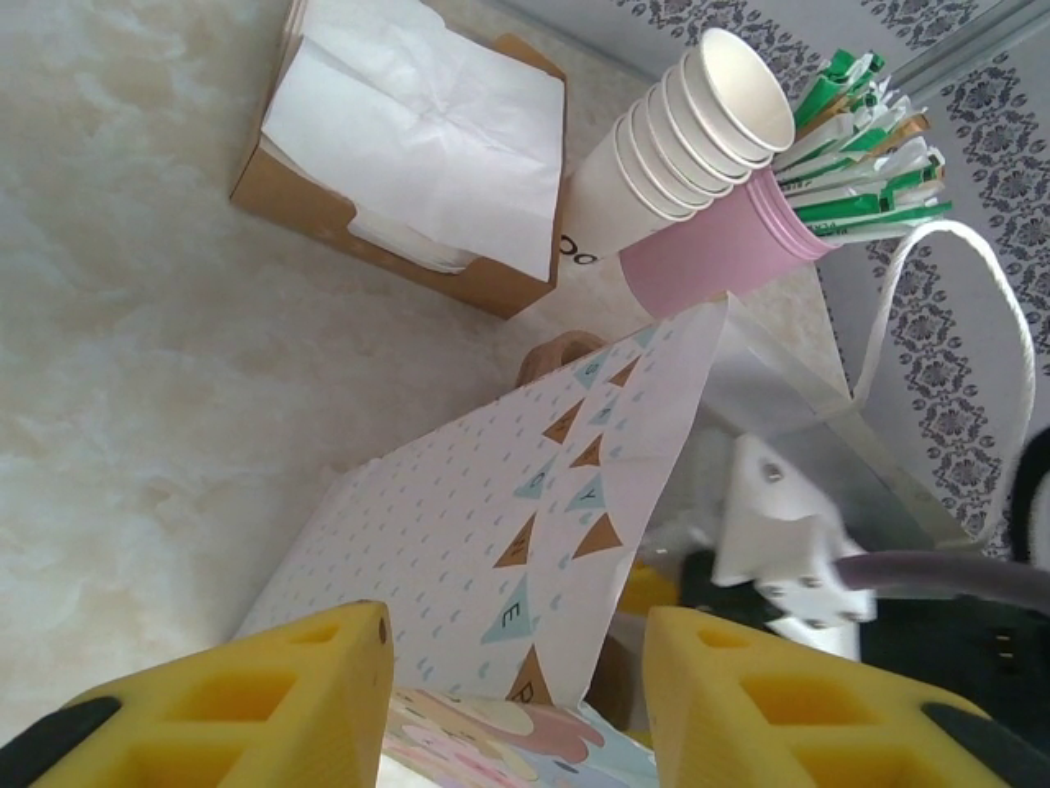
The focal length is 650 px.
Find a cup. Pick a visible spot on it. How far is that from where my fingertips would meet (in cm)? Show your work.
Where the fingertips would meet: pixel (519, 635), depth ≈ 9.4 cm
Cup: pixel (734, 91), depth ≈ 40.9 cm
Forward = object depth - fingertip depth = 40.9 - 9.4 = 31.5 cm
Right of the fingertips ≈ 14.0 cm
Down from the fingertips ≈ -23.1 cm
Straight-line distance = √(forward² + right² + down²) = √(31.5² + 14.0² + (-23.1)²) = 41.5 cm
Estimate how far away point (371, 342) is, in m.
0.41
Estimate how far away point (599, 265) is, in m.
0.57
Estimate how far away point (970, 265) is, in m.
0.74
